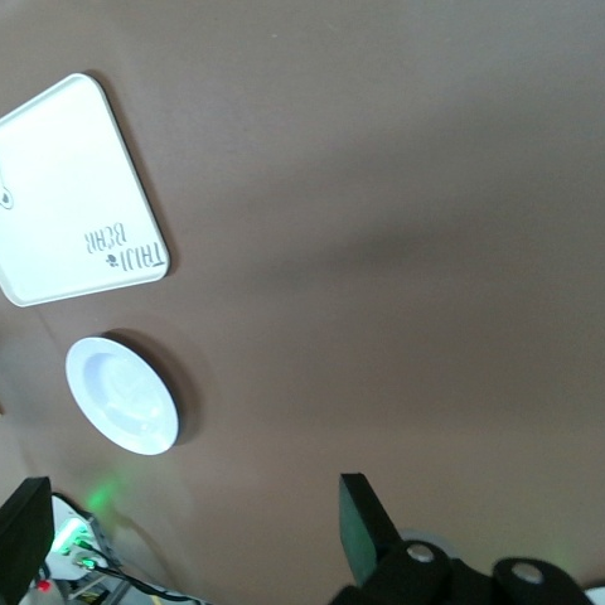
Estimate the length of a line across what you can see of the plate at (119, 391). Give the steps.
Physical size ≈ 21.9 cm
Edges: (73, 346), (172, 445)
Size in the image = √((172 − 73)² + (445 − 346)²) = 140 px
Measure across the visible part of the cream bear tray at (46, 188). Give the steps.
Physical size ≈ 26.6 cm
Edges: (14, 111), (88, 293)
Size in the image = √((88 − 14)² + (293 − 111)²) = 196 px
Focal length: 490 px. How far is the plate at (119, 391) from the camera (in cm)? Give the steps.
Depth = focal length × physical size ÷ size in the image = 490 × 21.9 ÷ 140 = 76.7 cm
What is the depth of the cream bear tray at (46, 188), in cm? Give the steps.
Depth = focal length × physical size ÷ size in the image = 490 × 26.6 ÷ 196 = 66.5 cm
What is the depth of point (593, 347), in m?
0.43
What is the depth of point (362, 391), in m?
0.57
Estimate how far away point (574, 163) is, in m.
0.38
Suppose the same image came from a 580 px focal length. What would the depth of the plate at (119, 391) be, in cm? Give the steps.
Depth = focal length × physical size ÷ size in the image = 580 × 21.9 ÷ 140 = 90.7 cm
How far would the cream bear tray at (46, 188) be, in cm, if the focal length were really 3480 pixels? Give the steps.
Depth = focal length × physical size ÷ size in the image = 3480 × 26.6 ÷ 196 = 472.3 cm
